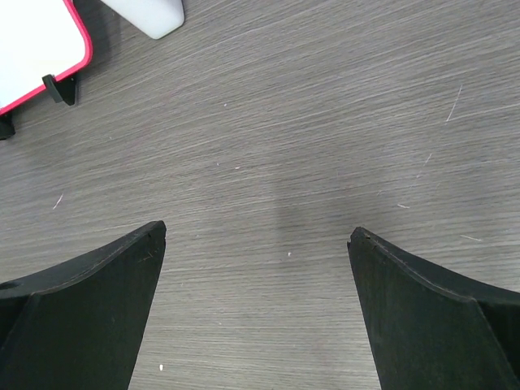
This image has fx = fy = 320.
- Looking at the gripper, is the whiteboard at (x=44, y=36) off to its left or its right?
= left
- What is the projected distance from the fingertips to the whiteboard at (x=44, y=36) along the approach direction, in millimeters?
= 267
